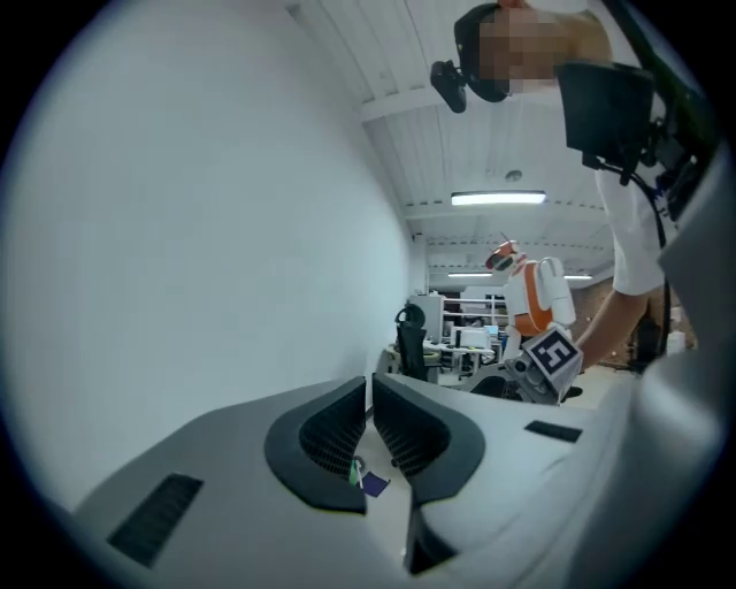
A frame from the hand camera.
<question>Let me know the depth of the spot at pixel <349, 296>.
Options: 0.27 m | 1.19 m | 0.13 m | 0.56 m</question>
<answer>1.19 m</answer>
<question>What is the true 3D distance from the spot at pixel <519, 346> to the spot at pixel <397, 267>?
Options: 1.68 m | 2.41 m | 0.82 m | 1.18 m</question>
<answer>1.68 m</answer>
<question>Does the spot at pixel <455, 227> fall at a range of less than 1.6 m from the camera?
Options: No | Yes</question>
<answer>No</answer>
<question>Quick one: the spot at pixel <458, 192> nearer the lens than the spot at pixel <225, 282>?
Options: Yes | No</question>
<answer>No</answer>
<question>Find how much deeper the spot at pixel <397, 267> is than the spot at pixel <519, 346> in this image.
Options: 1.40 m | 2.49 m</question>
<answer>1.40 m</answer>
